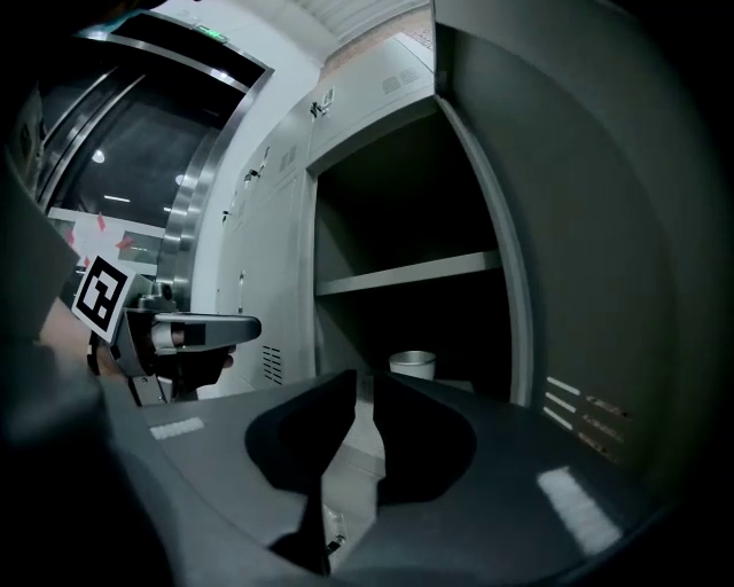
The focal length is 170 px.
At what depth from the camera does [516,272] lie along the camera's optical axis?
104 mm

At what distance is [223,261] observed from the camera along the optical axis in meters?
0.529

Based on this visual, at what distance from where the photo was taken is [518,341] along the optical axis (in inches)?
3.91

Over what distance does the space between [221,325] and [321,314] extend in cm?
17.9

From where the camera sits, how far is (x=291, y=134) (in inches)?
13.73

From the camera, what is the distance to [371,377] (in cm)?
36.9

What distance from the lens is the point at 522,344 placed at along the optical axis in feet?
0.315

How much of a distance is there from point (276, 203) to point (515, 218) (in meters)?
0.391

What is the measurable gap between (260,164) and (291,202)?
0.374 metres

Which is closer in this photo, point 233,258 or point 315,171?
point 315,171

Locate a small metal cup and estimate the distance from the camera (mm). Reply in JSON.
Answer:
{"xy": [412, 365], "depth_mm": 217}

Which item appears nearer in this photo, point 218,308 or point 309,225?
point 309,225

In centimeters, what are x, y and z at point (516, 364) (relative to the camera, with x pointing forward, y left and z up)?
(9.9, -11.1, -5.6)

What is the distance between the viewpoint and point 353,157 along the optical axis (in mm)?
257

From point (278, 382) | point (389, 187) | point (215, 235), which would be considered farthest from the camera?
point (215, 235)

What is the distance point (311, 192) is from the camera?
274 millimetres

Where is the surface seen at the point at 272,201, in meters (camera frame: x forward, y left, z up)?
(0.333, 0.211, 0.195)

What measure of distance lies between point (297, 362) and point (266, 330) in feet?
0.337
